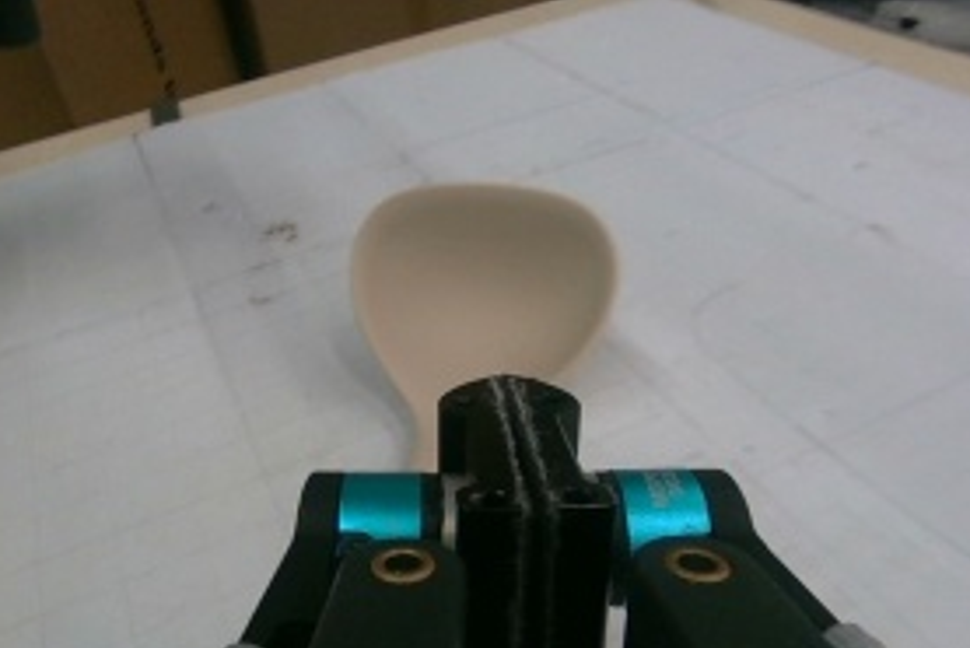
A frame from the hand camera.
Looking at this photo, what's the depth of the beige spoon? 25.0 cm
